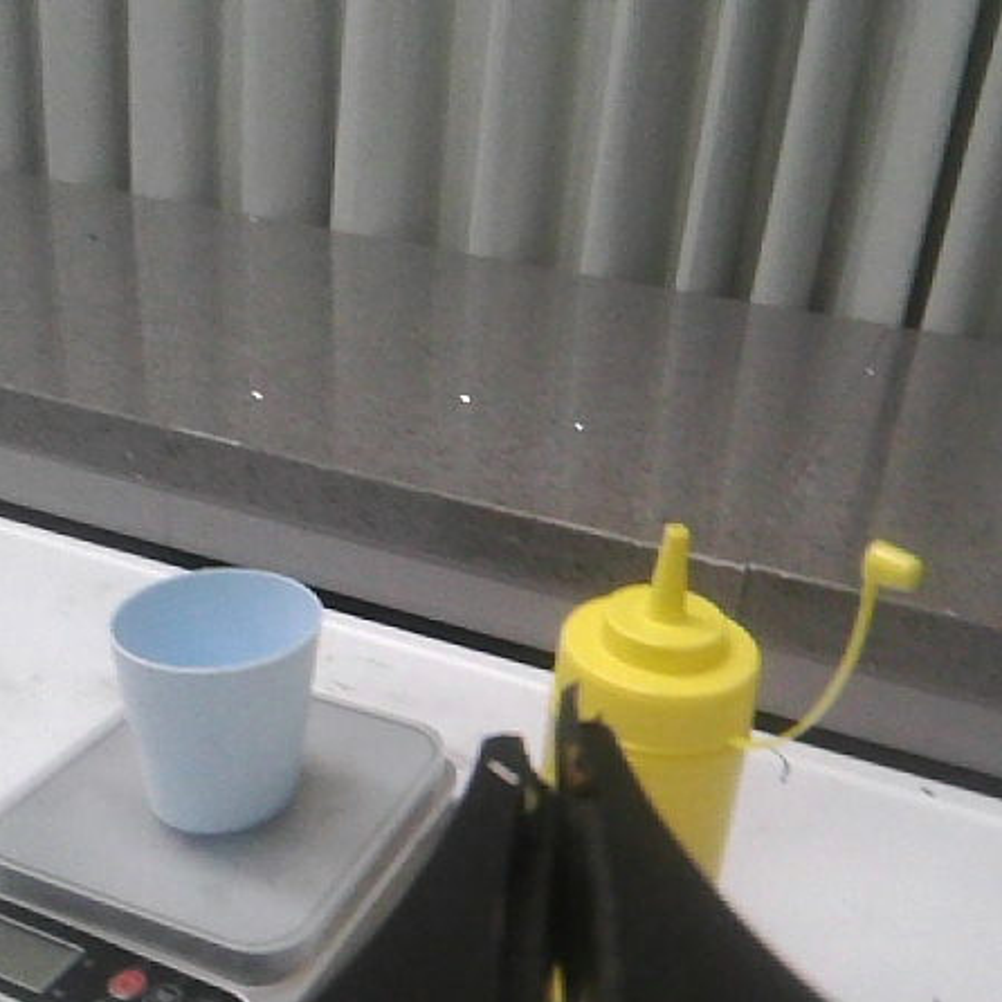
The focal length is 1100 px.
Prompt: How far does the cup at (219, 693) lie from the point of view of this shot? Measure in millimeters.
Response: About 382 millimeters

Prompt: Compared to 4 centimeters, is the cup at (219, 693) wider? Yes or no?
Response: Yes

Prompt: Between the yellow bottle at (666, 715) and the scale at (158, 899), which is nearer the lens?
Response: The yellow bottle

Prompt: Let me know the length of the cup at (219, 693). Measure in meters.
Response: About 0.101 meters

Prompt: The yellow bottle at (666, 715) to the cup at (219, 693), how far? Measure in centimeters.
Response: About 16.2 centimeters

